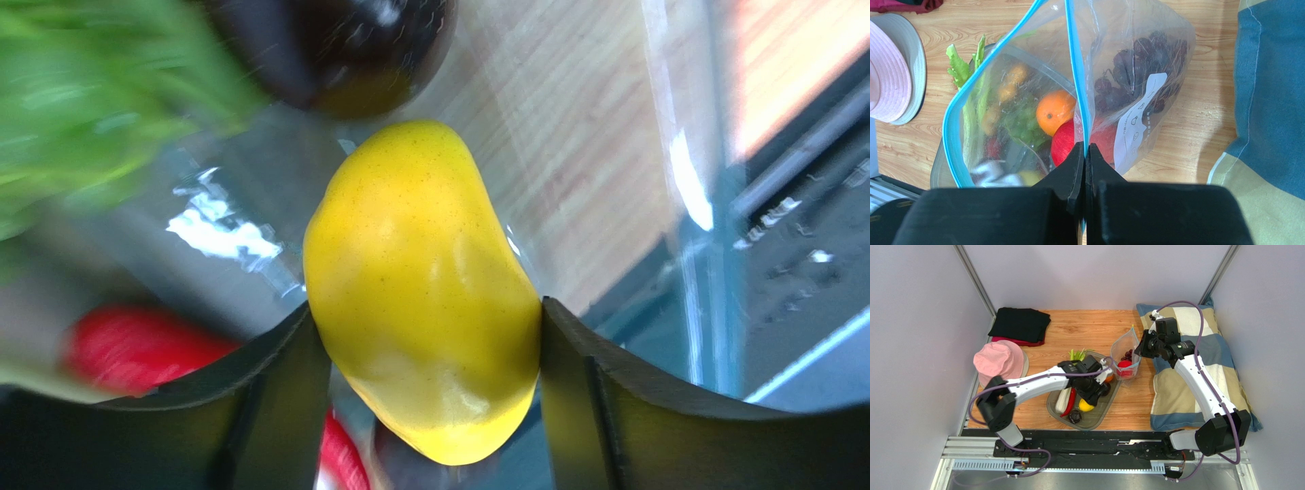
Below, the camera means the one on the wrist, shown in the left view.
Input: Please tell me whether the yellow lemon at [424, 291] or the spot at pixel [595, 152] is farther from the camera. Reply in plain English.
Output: The spot at pixel [595, 152] sits farther back.
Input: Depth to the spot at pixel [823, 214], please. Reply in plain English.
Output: 21.8 cm, roughly.
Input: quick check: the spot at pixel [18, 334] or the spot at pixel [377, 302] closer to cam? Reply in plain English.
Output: The spot at pixel [377, 302] is closer to the camera.
